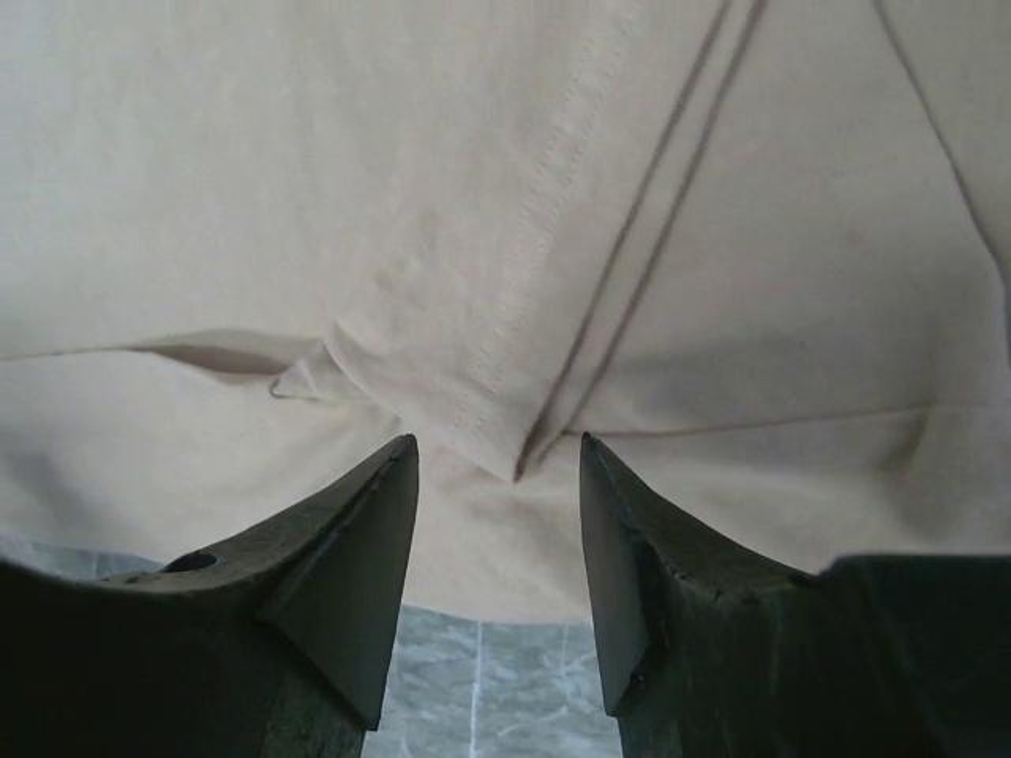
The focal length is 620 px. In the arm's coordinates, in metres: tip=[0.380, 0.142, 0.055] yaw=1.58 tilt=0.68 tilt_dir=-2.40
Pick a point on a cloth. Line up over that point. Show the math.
Cloth: at (697, 236)
Spot straight below the gripper: (568, 392)
Error right in the image ~ 0.032 m
Error up in the image ~ 0.048 m
Image right, in the arm's axes = (cos(yaw), sin(yaw)) = (cos(1.58), sin(1.58)) = (-0.009, 1.000)
Image up, in the arm's axes = (-sin(yaw), cos(yaw)) = (-1.000, -0.009)
Move = error right * image right + error up * image up = 0.032 * (-0.009, 1.000) + 0.048 * (-1.000, -0.009) = (-0.048, 0.032) m
Target = tip + move = (0.380, 0.142) + (-0.048, 0.032) = (0.332, 0.174) m
Distance to move = sqrt((-0.048)**2 + 0.032**2) = 0.058 m
Already lined up (within 0.02 m)? 0.058 >= 0.02, so no
